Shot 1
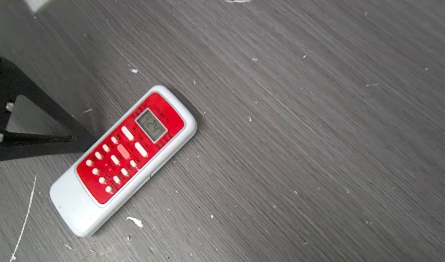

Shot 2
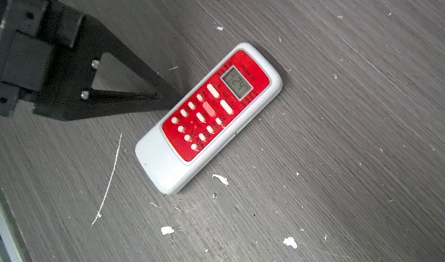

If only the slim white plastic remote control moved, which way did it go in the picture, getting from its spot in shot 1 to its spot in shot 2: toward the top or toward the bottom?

toward the top

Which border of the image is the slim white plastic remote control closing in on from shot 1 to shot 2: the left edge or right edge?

right edge

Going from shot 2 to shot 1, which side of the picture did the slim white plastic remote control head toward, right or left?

left

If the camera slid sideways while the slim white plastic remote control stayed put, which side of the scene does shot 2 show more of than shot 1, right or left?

left

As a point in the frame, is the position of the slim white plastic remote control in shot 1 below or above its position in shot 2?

below

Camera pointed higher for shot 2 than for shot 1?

no

